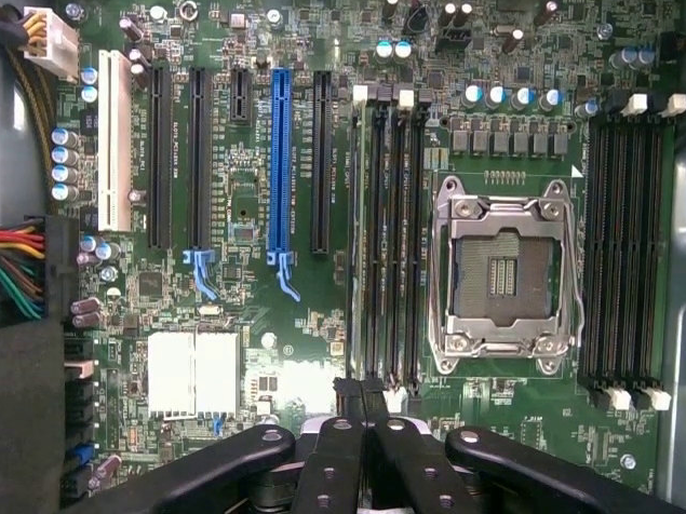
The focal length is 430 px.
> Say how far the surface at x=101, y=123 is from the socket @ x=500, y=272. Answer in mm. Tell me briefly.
Taking depth into account, the surface at x=101, y=123 and the socket @ x=500, y=272 are 211 millimeters apart.
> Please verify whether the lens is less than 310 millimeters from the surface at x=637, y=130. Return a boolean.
true
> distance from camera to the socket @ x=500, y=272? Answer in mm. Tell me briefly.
Along the camera's viewing axis, the socket @ x=500, y=272 is 221 millimeters out.
